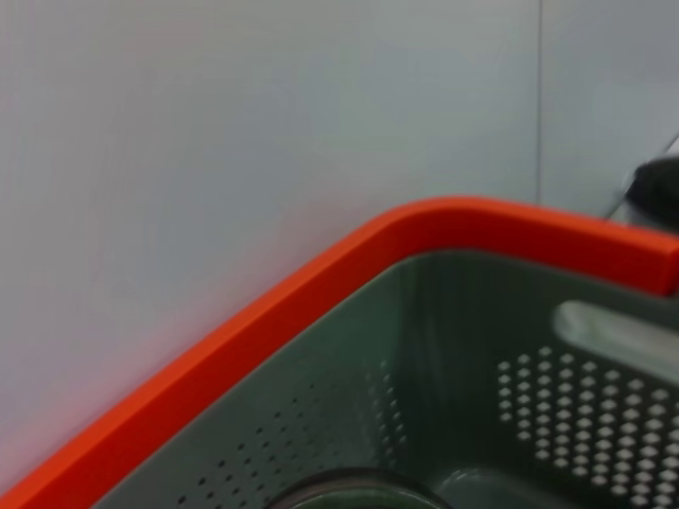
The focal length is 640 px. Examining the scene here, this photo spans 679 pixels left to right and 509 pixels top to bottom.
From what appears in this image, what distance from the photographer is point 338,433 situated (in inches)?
12.29

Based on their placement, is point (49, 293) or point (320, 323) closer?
point (49, 293)

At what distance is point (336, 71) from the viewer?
0.27m

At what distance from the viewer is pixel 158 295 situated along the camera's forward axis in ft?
0.79

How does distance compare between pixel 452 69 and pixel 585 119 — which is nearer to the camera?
pixel 452 69

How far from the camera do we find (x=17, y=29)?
0.583 feet

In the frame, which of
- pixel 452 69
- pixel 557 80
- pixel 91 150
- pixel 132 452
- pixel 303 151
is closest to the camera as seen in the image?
pixel 91 150

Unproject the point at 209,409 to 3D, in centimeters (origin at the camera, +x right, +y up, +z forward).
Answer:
(-4.7, -5.8, 24.9)

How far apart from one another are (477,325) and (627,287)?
0.252ft

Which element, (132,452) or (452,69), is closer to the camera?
(132,452)

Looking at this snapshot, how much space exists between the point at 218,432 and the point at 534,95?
0.921ft

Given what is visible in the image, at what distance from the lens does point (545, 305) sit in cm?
28.7

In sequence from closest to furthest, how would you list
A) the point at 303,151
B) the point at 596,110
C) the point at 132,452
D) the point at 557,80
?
the point at 132,452
the point at 303,151
the point at 557,80
the point at 596,110

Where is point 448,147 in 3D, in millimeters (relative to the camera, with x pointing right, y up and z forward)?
(63, 60, 350)

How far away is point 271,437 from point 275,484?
0.03 metres

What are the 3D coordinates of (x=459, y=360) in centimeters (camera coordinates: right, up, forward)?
(6.5, -5.2, 33.0)

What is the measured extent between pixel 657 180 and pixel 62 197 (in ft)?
1.13

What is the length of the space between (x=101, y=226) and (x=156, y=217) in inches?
0.80

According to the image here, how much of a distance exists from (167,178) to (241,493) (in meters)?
0.14

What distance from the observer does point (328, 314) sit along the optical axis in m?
0.28

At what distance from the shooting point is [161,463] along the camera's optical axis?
241mm

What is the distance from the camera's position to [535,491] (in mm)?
366

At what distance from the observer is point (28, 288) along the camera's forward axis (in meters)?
0.20
